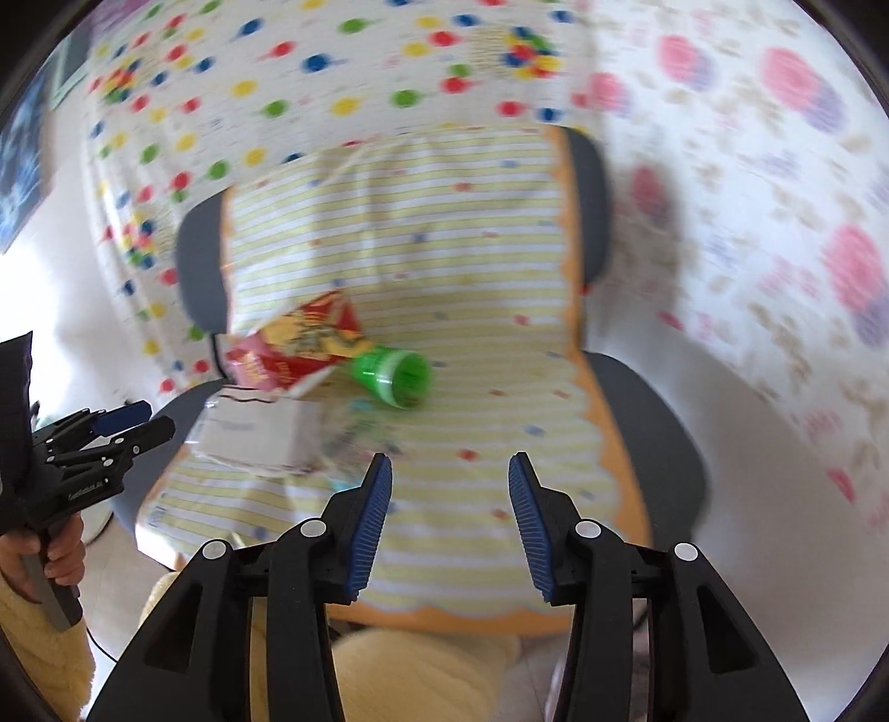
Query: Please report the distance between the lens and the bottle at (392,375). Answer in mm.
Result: It's about 371 millimetres away.
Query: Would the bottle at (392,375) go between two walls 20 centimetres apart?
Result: yes
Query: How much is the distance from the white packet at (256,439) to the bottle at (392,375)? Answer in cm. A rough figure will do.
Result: It's about 18 centimetres.
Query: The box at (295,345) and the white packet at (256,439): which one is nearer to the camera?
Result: Looks like the white packet.
